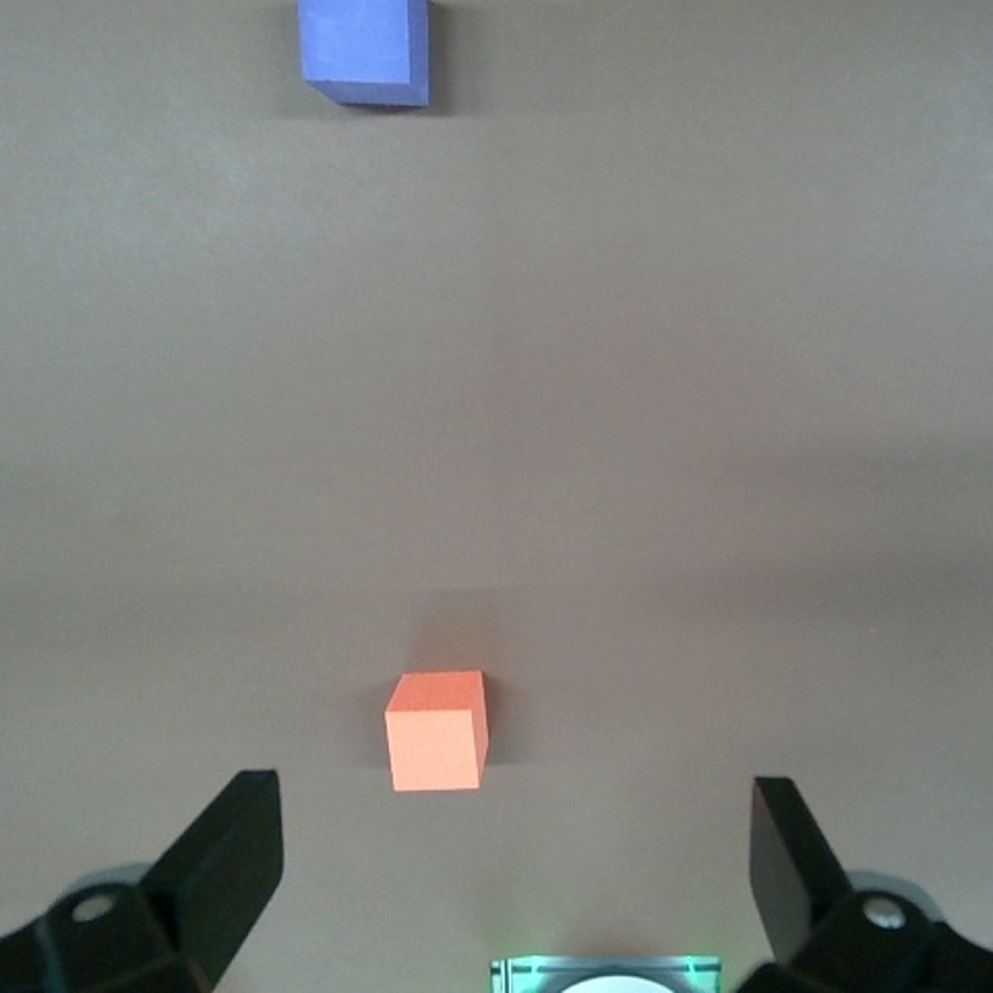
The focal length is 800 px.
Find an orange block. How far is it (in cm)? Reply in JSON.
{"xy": [435, 712], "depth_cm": 55.1}
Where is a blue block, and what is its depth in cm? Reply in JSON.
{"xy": [360, 46], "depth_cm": 43.8}
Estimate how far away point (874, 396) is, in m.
0.549
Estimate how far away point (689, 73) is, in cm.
49.4
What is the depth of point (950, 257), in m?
0.524
